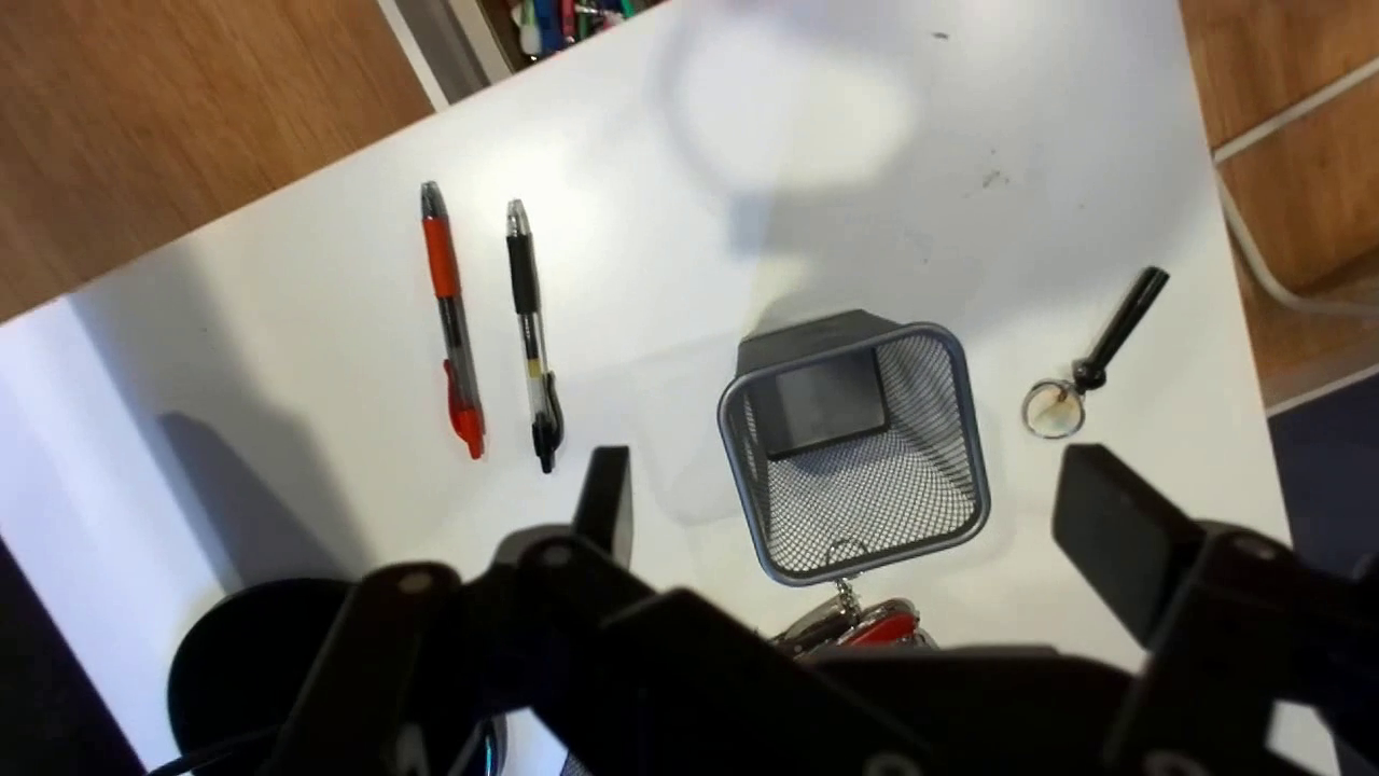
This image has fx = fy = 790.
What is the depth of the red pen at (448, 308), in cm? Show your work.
Real size ≈ 14.3 cm
Endpoints: (427, 182), (473, 458)
Apparent size = √((473 - 427)² + (458 - 182)²) = 280 px
Depth = focal length · real size / apparent size = 790 · 14.3 / 280 = 40.3 cm
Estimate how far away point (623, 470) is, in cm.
14.6
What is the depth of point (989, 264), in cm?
40.4
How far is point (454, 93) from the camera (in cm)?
64.1
